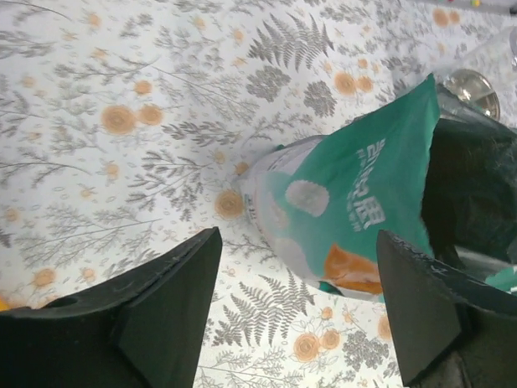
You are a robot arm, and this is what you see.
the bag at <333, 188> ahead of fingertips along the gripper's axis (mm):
68
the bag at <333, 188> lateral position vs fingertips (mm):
right 22
